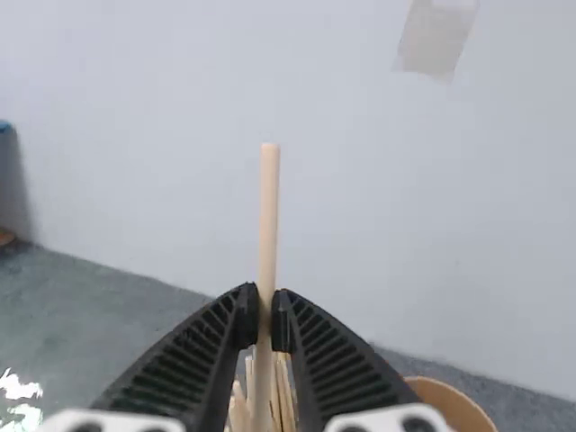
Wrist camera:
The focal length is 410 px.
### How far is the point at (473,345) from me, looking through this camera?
484 mm

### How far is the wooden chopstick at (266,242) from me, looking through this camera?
130 mm

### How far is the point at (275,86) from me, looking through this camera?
411 mm

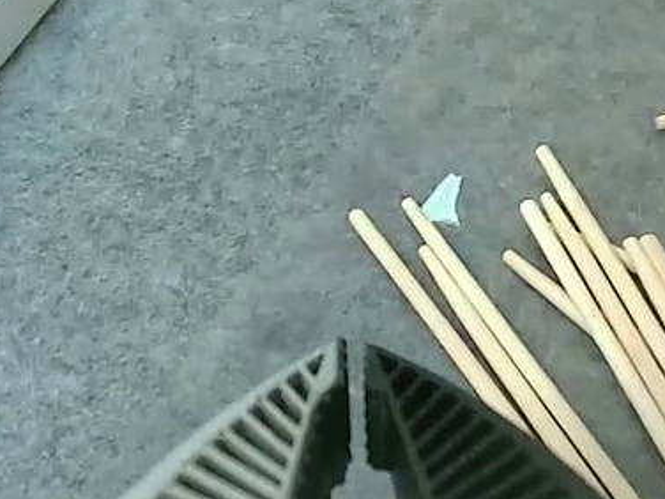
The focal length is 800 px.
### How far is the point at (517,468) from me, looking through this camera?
96 mm

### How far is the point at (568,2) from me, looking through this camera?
240 mm

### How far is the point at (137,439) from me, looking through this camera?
217 mm

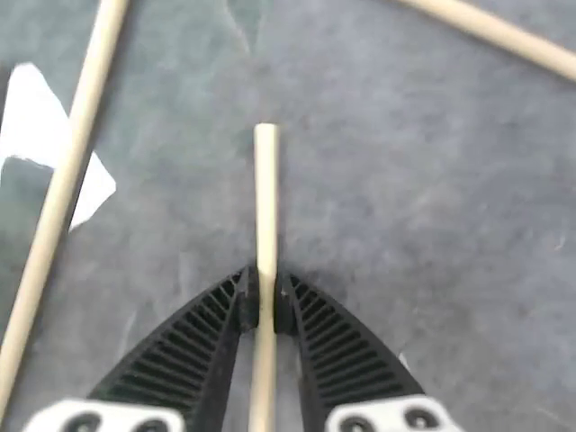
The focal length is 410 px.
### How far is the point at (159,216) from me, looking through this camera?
131 mm

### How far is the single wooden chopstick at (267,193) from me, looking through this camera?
128 mm

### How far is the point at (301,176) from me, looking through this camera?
131 mm

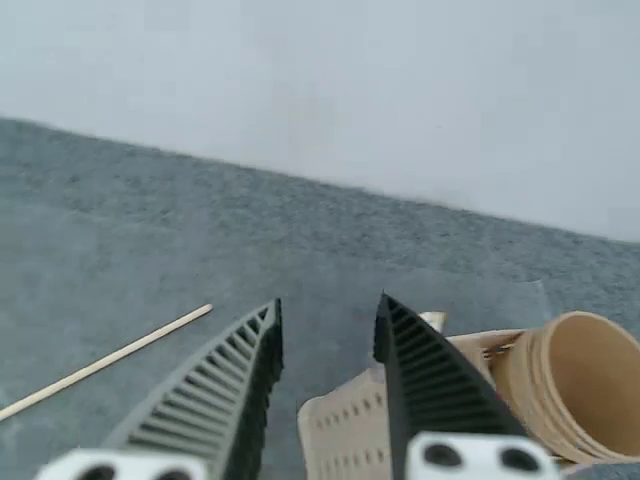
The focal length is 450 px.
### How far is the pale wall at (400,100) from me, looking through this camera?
409 mm

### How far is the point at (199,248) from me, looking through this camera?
387 mm

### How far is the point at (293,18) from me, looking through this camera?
346 mm

